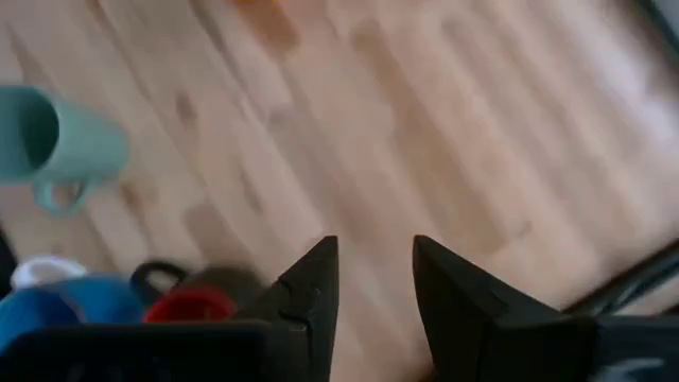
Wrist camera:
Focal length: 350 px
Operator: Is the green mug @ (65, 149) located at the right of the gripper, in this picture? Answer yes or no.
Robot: No
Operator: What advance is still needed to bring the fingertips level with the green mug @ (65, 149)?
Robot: About 7.6 in
